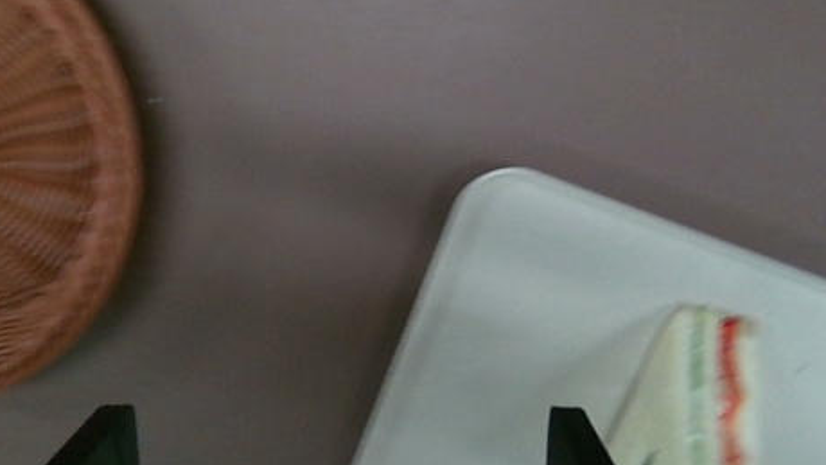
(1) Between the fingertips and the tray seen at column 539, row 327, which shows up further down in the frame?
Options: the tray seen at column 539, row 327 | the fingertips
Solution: the fingertips
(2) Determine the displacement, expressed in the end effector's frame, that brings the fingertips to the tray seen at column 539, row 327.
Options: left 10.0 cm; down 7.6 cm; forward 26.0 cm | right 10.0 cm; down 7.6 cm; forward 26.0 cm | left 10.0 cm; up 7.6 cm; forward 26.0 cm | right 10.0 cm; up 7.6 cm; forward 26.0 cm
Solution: right 10.0 cm; down 7.6 cm; forward 26.0 cm
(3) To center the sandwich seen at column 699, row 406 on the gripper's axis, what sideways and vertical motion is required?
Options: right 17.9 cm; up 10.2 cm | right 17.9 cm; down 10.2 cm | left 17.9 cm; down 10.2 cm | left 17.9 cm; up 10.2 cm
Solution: right 17.9 cm; down 10.2 cm
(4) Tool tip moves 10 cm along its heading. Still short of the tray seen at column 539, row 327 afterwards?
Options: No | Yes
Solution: Yes
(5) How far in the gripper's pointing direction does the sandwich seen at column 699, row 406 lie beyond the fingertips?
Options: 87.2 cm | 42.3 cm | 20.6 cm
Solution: 20.6 cm
